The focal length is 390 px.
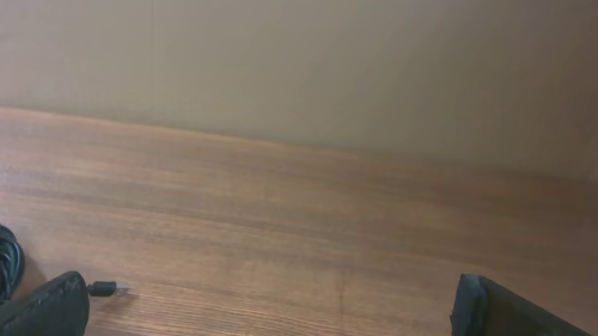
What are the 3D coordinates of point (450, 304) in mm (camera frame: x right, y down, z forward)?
(139, 125, 369)

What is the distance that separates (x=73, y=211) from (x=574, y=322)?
0.504 m

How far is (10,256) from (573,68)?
0.752 meters

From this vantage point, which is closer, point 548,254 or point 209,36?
point 548,254

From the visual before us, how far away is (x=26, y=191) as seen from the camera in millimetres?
419

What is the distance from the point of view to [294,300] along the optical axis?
343 mm

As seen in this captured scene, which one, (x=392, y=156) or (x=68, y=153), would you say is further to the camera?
(x=392, y=156)

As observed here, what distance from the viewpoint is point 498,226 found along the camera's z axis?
505 millimetres

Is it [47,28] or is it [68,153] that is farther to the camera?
[47,28]

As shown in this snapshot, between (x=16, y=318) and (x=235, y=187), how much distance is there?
0.427m

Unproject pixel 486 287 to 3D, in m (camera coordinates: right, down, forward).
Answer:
(0.041, 0.026, 0.089)

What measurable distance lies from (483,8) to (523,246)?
33.3cm

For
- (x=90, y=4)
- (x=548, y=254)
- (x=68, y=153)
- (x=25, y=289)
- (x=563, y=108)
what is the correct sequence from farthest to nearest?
(x=563, y=108), (x=90, y=4), (x=68, y=153), (x=548, y=254), (x=25, y=289)

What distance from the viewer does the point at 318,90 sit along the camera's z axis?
0.612 meters

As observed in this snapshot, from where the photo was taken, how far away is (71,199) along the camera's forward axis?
1.380 ft

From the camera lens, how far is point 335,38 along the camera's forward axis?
0.576m

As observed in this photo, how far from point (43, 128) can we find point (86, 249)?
1.008 feet

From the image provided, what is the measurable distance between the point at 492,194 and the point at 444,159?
10.9 centimetres

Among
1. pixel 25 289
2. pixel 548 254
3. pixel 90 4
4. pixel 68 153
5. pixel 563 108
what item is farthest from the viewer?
pixel 563 108

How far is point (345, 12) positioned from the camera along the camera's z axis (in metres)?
0.559

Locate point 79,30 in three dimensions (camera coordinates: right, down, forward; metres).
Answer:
(-0.336, -0.211, 0.564)

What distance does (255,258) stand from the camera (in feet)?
1.257

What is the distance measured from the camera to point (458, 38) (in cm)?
57.8
